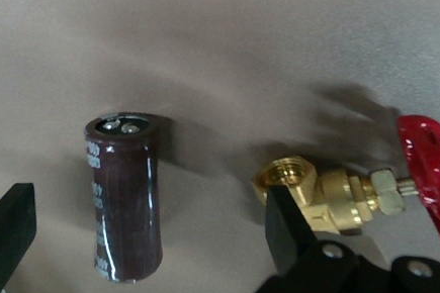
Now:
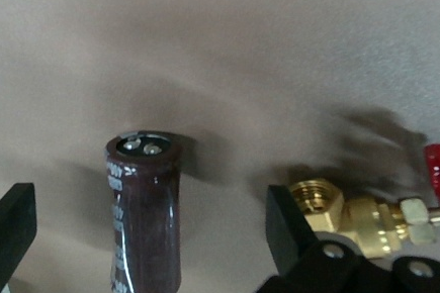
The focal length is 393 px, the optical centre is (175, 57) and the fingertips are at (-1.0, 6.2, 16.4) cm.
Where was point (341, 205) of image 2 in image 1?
[314, 180]
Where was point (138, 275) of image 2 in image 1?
[117, 251]
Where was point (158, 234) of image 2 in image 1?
[137, 211]
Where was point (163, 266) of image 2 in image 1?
[143, 242]
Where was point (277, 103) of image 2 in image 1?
[255, 84]
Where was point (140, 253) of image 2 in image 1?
[119, 229]
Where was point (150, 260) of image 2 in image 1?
[129, 236]
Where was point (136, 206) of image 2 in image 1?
[115, 182]
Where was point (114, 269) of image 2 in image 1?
[96, 246]
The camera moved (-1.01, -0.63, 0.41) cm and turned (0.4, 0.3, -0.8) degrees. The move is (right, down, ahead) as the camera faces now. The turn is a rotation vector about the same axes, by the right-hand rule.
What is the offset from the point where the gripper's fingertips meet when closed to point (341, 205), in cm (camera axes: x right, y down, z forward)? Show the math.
Match in image 1: (314, 180)
Lens distortion: small
With the camera's turn undone = (314, 180) rotated by (-0.4, -0.3, 0.8) degrees = (310, 185)
Parallax in x = 310 − 341 = -31 px
Pixels from centre = 310 − 175 = 135 px
Depth = (focal length × move right − pixels from centre × move ahead) ÷ parallax = (393 × (-1.01) − 135 × 0.41) ÷ (-31) = (-396.93 − 55.35) ÷ (-31) = -452.28 ÷ (-31) = 14.6 cm
Right of the camera = (x − centre x) × depth ÷ focal length = (341 − 175) × 14.6 ÷ 393 = 6.2 cm
Down from the camera = (y − centre y) × depth ÷ focal length = (205 − 57) × 14.6 ÷ 393 = 5.5 cm
From the fingertips = (right, down, depth) − fingertips = (6.2, 5.5, 14.6) − (-1.0, 6.2, 16.4) = (7.2, -0.7, -1.8) cm
Would closing now pinch that exact spot? no
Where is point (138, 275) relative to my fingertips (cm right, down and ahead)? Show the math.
Match in image 1: (117, 251)
Lens distortion: small
With the camera's turn undone = (117, 251) rotated by (-0.4, -0.3, 0.8) degrees = (112, 254)
Parallax in x = 112 − 138 = -26 px
Pixels from centre = 112 − 175 = -63 px
Depth = (focal length × move right − pixels from centre × move ahead) ÷ parallax = (393 × (-1.01) − (-63) × 0.41) ÷ (-26) = (-396.93 − (-25.83)) ÷ (-26) = -371.1 ÷ (-26) = 14.3 cm
Right of the camera = (x − centre x) × depth ÷ focal length = (138 − 175) × 14.3 ÷ 393 = -1.3 cm
Down from the camera = (y − centre y) × depth ÷ focal length = (275 − 57) × 14.3 ÷ 393 = 7.9 cm
From the fingertips = (right, down, depth) − fingertips = (-1.3, 7.9, 14.3) − (-1.0, 6.2, 16.4) = (-0.3, 1.7, -2.1) cm
Would closing now pinch that exact spot? maybe
